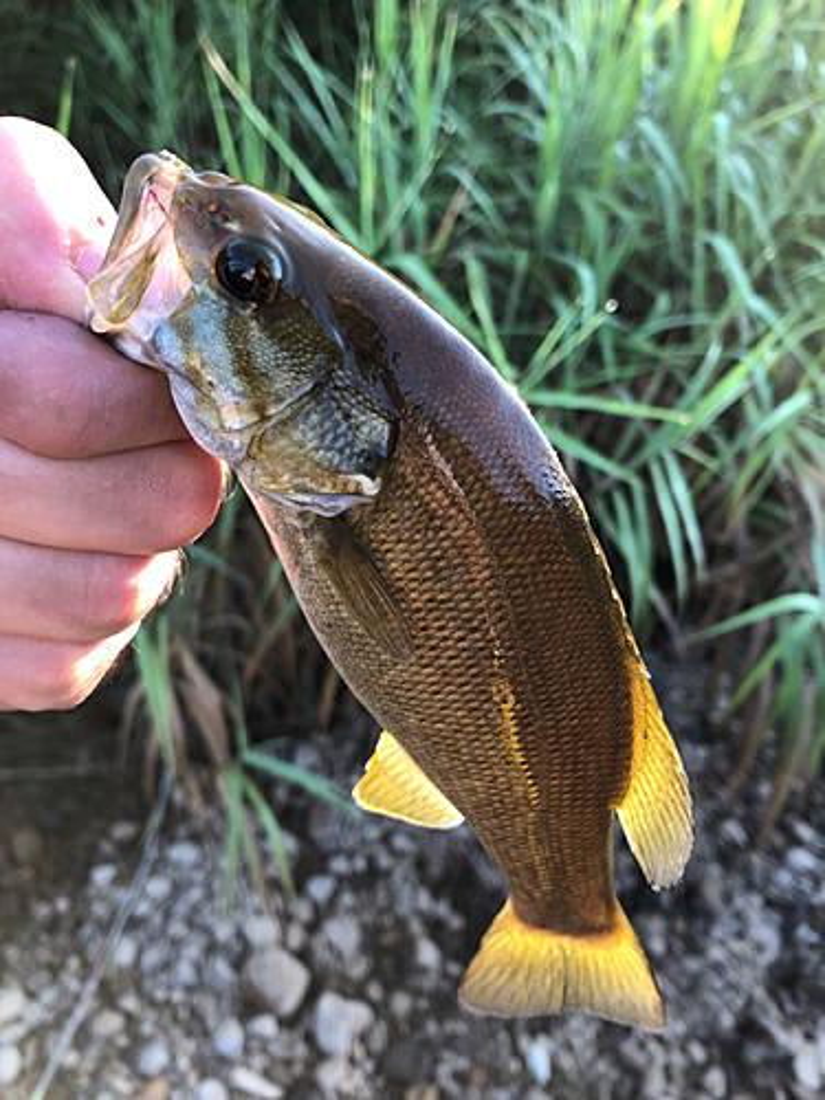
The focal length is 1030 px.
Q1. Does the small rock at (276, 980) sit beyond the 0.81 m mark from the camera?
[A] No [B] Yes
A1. A

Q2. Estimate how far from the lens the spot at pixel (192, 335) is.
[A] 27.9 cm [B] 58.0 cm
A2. A

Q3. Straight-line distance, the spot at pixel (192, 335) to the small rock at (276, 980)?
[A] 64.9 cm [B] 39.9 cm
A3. B

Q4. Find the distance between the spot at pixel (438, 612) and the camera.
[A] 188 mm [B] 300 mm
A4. B

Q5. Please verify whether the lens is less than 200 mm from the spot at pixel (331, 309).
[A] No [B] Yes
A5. A

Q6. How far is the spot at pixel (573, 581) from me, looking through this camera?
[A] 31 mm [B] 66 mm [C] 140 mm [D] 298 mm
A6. D

